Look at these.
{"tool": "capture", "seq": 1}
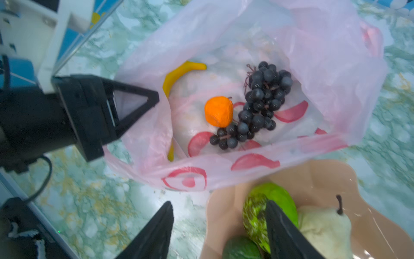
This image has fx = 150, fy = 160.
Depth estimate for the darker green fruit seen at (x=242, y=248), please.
18cm.
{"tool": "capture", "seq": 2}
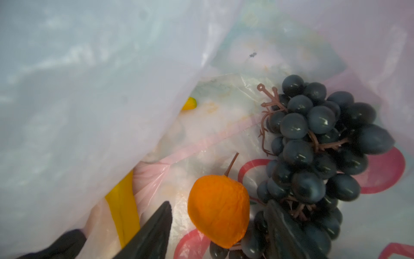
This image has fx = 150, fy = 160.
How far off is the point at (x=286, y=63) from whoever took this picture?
16cm.
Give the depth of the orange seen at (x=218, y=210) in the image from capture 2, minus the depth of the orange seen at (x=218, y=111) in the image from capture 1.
-12cm.
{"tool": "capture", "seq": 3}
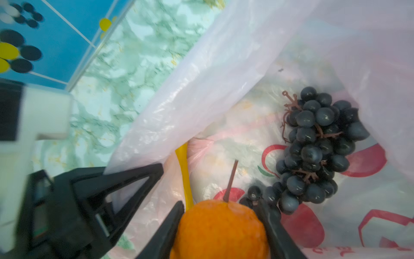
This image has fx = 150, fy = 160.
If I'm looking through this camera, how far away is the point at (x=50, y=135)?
10cm.
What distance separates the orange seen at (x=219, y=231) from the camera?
7cm.
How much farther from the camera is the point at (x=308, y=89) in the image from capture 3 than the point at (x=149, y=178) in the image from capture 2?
3cm.
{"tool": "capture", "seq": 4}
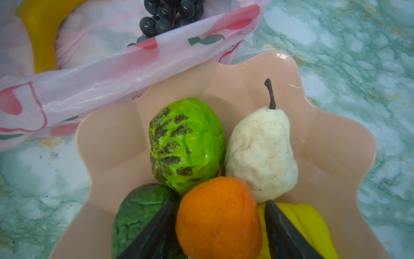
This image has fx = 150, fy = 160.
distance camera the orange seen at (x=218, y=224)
7cm.
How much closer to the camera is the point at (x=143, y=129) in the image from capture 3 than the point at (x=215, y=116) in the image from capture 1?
11cm.
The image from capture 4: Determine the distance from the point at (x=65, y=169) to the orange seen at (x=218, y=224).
21cm.
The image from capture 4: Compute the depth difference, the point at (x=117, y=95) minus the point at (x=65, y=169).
-5cm.
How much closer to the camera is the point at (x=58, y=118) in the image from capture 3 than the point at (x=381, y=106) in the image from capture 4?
11cm.
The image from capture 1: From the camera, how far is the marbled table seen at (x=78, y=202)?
26cm.
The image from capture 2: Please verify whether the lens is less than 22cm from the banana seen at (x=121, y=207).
Yes.
